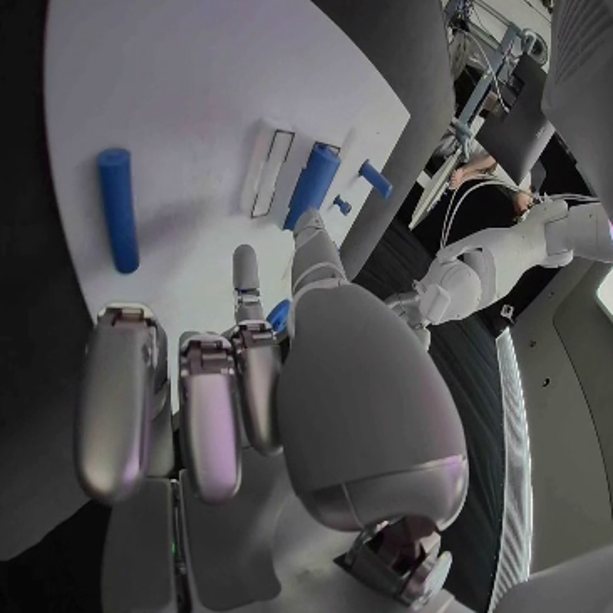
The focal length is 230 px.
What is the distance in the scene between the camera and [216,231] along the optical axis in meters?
0.153

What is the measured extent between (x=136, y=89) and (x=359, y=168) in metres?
0.245

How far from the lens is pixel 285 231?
9.17 inches

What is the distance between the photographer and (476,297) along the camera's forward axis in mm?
325

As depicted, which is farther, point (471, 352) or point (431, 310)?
point (471, 352)

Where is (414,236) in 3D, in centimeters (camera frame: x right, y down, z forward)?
(123.3, -63.2, 236.8)

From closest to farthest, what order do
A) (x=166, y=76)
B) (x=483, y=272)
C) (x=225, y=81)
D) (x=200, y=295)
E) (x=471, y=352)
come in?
(x=166, y=76) → (x=225, y=81) → (x=200, y=295) → (x=483, y=272) → (x=471, y=352)

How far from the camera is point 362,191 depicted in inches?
12.81

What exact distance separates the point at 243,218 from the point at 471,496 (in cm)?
162.0

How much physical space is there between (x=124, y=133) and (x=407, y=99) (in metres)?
0.336

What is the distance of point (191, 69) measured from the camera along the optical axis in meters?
0.071

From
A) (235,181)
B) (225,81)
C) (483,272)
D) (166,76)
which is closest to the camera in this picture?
(166,76)

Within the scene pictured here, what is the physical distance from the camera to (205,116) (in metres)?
0.091

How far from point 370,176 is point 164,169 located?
228 millimetres

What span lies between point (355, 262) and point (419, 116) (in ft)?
1.279

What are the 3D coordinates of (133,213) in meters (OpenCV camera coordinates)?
(-0.078, -0.034, 0.080)

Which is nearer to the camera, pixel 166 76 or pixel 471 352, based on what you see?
pixel 166 76

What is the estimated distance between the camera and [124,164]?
0.063 m

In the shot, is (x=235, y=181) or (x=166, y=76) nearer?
(x=166, y=76)

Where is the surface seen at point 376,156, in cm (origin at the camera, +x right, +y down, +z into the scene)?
(9.8, -16.6, 28.0)

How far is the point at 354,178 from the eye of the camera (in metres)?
0.264

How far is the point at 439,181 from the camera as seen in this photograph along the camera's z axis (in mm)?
1334

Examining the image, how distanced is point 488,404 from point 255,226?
2.197 meters
